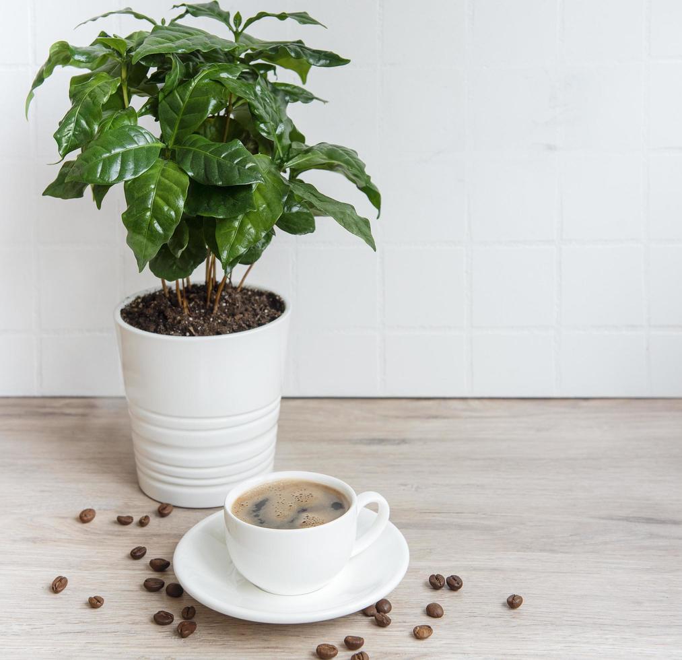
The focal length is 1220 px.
Input: What's the span of the cup rim @ (290, 475) along its longest direction? Report lengths in centimeters.
Output: About 8.7 cm, I think.
Input: What's the span of the white saucer along its longest direction? Report lengths in centimeters.
Output: About 14.3 cm, I think.
Input: Can the hand, opened 16 cm, get around the white coffee cup?
Output: Yes.
Input: How wide should I open the fingers to get around the white ceramic pot? Report lengths in centimeters.
Output: It's about 12.7 cm across.
Input: Estimate the distance that separates the white saucer @ (264, 607) and the white coffee cup @ (299, 545). Report lengths in centimeters.
Output: About 4.6 cm.
Input: How much distance separates the camera from the white ceramic pot? Report lengths in centimeters.
Output: Close to 87.4 cm.
